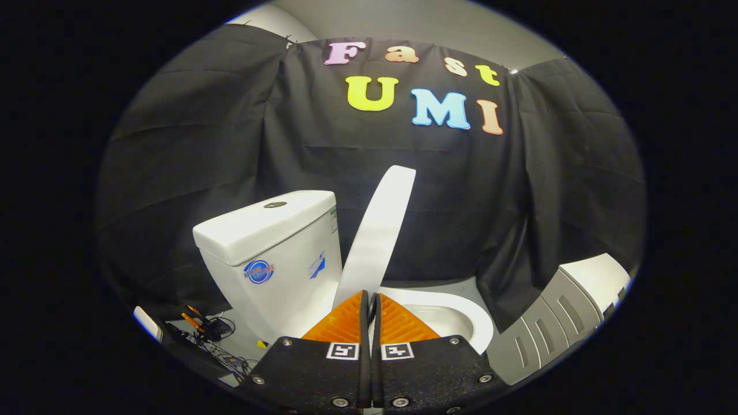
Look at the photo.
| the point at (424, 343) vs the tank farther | tank |
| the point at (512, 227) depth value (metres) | 1.009 |
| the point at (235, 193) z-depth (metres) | 0.795 |
